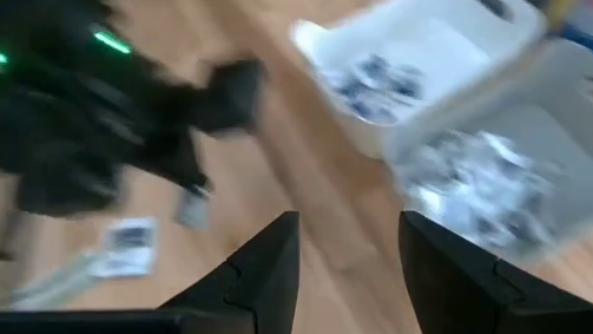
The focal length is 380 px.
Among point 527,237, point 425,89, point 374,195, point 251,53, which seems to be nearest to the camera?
point 527,237

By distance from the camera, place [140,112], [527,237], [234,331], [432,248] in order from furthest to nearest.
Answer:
[527,237], [140,112], [432,248], [234,331]

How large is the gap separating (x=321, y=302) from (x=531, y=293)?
0.28 metres

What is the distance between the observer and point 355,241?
0.34 meters

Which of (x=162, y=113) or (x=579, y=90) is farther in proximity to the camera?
(x=579, y=90)

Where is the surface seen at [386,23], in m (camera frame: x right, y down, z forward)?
(0.099, -0.158, 0.410)

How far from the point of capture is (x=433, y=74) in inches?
15.82

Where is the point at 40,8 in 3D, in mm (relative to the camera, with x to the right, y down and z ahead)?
(-117, -72, 178)

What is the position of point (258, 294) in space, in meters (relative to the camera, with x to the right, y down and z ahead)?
(-0.006, 0.020, 0.062)

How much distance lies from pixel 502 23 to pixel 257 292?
1.295 feet

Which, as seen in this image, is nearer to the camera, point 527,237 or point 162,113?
point 162,113

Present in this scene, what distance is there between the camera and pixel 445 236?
0.08 metres

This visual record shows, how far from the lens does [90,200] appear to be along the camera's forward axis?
194mm

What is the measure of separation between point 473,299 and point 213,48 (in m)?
0.46

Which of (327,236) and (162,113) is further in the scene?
(327,236)

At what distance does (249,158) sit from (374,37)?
19.2 cm

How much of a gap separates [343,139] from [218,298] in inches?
13.32

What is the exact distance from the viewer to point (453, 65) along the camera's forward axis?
403 mm

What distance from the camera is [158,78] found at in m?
0.26

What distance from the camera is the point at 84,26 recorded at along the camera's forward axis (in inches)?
7.91

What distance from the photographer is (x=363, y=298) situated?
1.055ft

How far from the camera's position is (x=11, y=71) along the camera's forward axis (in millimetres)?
152

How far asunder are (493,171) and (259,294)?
0.30 meters
